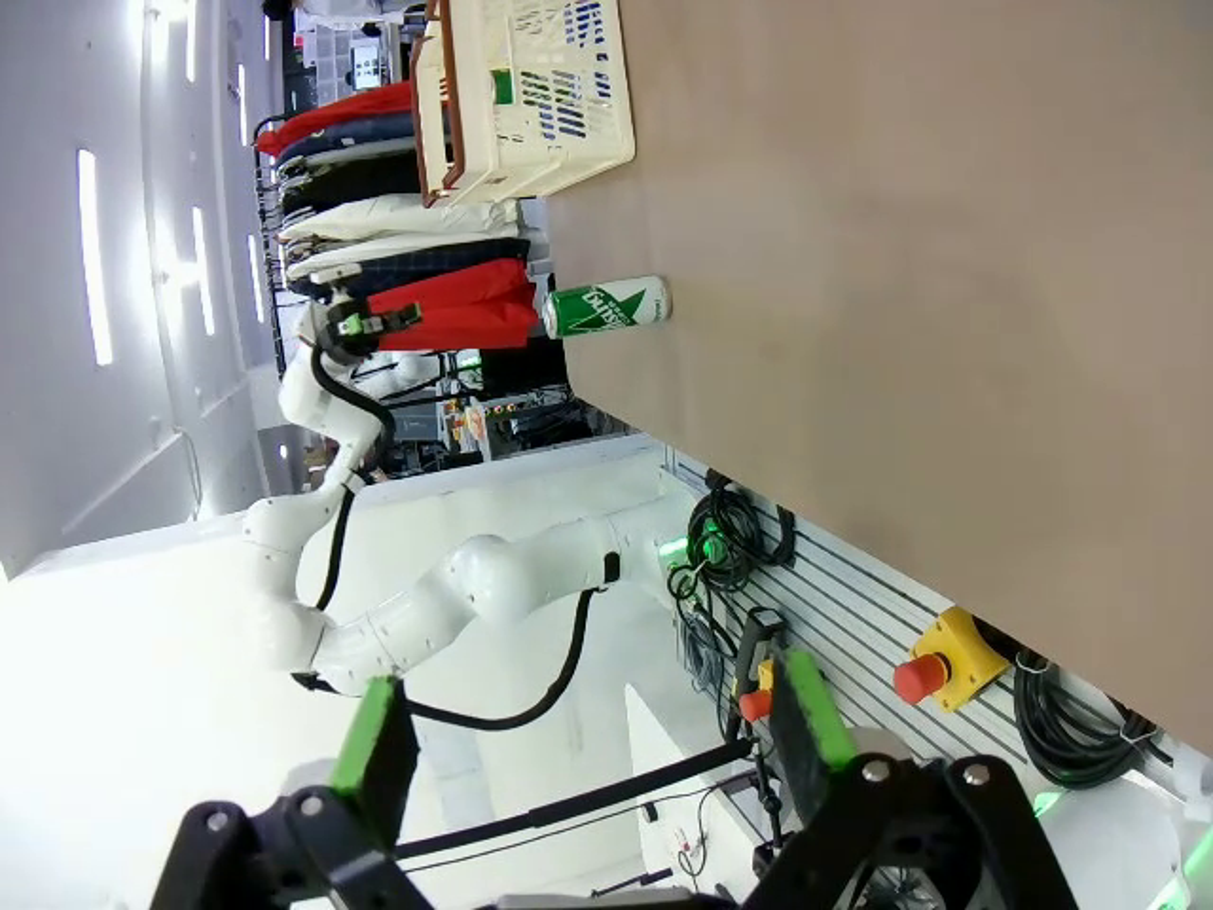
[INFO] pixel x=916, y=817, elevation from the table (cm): 25.1
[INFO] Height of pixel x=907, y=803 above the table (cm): 25.1
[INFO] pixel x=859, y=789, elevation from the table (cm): 25.8
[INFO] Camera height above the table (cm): 32.1
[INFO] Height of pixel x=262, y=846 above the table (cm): 36.6
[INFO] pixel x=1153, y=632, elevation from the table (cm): 0.0
